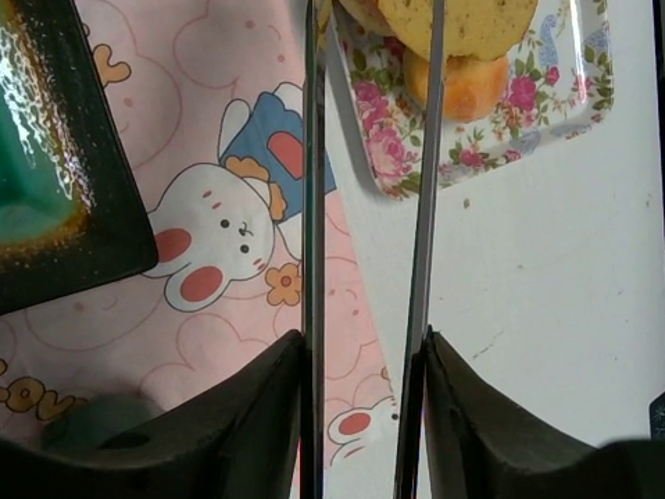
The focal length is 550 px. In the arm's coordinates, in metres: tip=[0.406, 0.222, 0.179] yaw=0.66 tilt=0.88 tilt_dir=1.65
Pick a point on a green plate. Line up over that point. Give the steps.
Green plate: at (45, 221)
Spot straight below the gripper: (205, 264)
Error right in the image ≈ -0.069 m
Error up in the image ≈ 0.026 m
Image right, in the arm's axes = (cos(yaw), sin(yaw)) = (cos(0.66), sin(0.66)) = (0.790, 0.613)
Image up, in the arm's axes = (-sin(yaw), cos(yaw)) = (-0.613, 0.790)
Move = error right × image right + error up × image up = -0.069 × (0.790, 0.613) + 0.026 × (-0.613, 0.790) = (-0.070, -0.022) m
New position = tip + move = (0.406, 0.222) + (-0.070, -0.022) = (0.336, 0.200) m
Length of the move = √((-0.070)² + (-0.022)²) = 0.073 m
Lined up to begin with (within 0.02 m)? 0.073 ≥ 0.02, so no
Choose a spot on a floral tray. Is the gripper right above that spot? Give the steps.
Floral tray: at (560, 89)
Spot straight below the gripper: (205, 264)
Error right in the image ≈ 0.252 m
Error up in the image ≈ 0.107 m
Image right, in the arm's axes = (cos(yaw), sin(yaw)) = (cos(0.66), sin(0.66)) = (0.790, 0.613)
Image up, in the arm's axes = (-sin(yaw), cos(yaw)) = (-0.613, 0.790)
Move = error right × image right + error up × image up = 0.252 × (0.790, 0.613) + 0.107 × (-0.613, 0.790) = (0.133, 0.239) m
New position = tip + move = (0.406, 0.222) + (0.133, 0.239) = (0.539, 0.461) m
Length of the move = √(0.133² + 0.239²) = 0.274 m
Lined up (within 0.02 m)? 0.274 ≥ 0.02, so no
